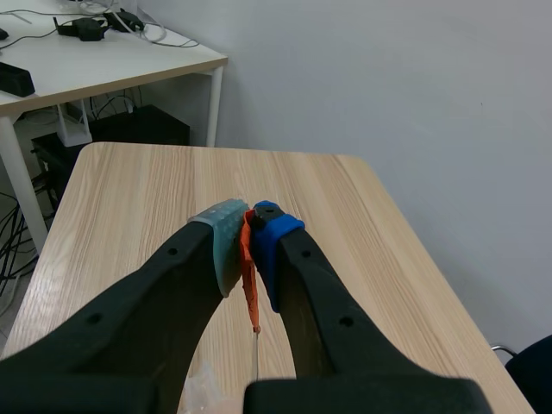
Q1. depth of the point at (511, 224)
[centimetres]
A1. The camera is 86.1 cm from the point at (511, 224).

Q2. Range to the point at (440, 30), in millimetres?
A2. The camera is 765 mm from the point at (440, 30).

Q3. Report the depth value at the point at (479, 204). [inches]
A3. It's about 35.0 in away.

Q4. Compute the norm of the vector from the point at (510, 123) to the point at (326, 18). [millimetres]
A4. 526 mm

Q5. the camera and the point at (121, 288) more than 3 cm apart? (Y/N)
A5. Y

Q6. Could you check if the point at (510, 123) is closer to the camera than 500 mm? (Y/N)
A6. N

